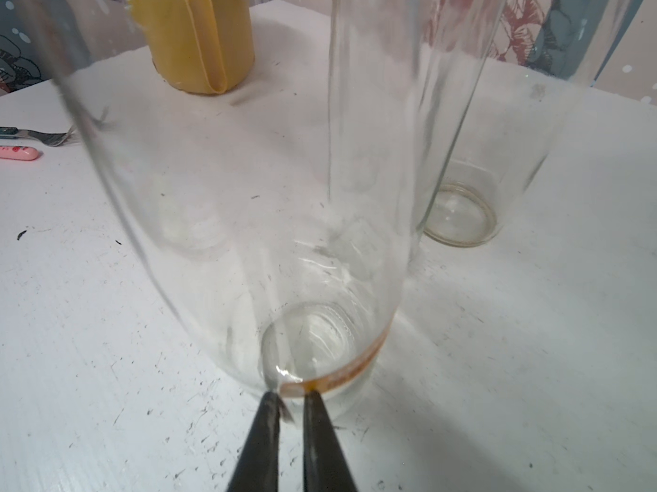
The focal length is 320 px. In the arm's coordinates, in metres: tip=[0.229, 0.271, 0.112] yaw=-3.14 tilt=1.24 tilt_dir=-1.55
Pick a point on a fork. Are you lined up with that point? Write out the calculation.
Fork: pixel (52, 139)
Going straight down, the gripper lands at: (302, 475)
Error right in the picture ~ -0.296 m
Error up in the picture ~ 0.304 m
Picture right, in the arm's axes = (cos(yaw), sin(yaw)) = (cos(-3.14), sin(-3.14)) = (-1.000, -0.002)
Picture up, in the arm's axes = (-sin(yaw), cos(yaw)) = (0.002, -1.000)
Move = error right * picture right + error up * picture up = -0.296 * (-1.000, -0.002) + 0.304 * (0.002, -1.000) = (0.297, -0.303) m
Target = tip + move = (0.229, 0.271) + (0.297, -0.303) = (0.526, -0.032) m
Distance to move = sqrt(0.297**2 + (-0.303)**2) = 0.424 m
Lined up (within 0.02 m)? 0.424 >= 0.02, so no
